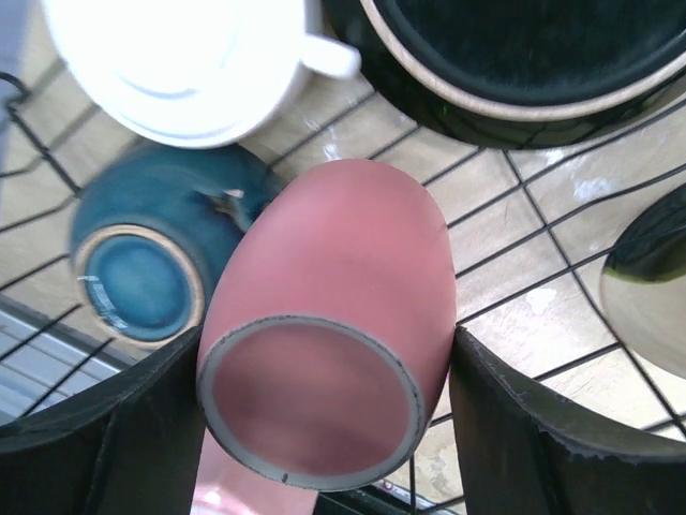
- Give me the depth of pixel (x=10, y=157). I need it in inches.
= 11.8
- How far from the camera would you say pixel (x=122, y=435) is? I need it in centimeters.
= 8.4
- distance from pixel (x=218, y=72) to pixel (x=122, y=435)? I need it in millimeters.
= 145
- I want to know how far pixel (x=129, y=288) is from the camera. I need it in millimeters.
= 208
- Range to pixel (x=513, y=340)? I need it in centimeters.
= 28.8
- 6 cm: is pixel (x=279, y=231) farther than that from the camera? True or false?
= True
